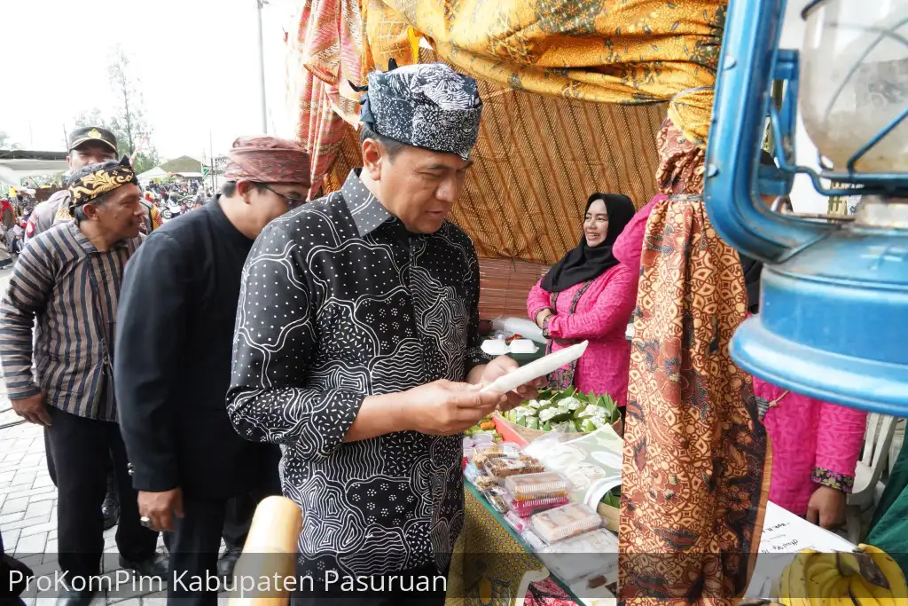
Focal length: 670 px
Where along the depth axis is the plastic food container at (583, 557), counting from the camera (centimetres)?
around 149 centimetres
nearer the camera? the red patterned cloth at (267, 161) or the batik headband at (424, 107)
the batik headband
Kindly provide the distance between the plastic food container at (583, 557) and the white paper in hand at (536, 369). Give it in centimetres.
around 64 centimetres
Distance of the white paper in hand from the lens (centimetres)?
around 108 centimetres
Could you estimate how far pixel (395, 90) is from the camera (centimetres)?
around 125 centimetres
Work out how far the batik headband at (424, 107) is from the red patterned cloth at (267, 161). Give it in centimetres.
around 76 centimetres
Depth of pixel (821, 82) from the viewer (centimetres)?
around 68 centimetres
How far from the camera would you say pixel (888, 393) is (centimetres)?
around 58 centimetres
